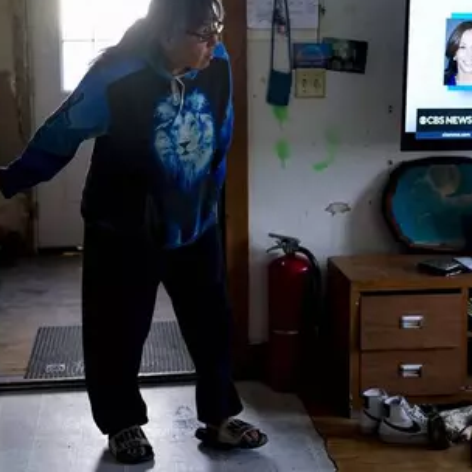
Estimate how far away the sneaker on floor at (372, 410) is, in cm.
321.7
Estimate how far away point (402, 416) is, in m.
3.15
